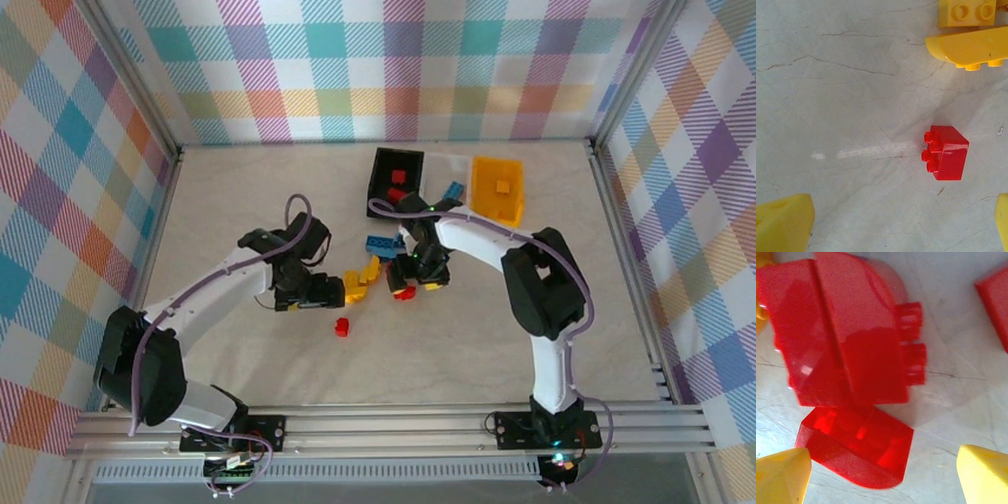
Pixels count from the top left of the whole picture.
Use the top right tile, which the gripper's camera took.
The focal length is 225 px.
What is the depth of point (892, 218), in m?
0.21
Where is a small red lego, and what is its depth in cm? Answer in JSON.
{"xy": [947, 152], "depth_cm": 15.5}
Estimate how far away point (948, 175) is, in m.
0.16
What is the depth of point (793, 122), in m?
0.16
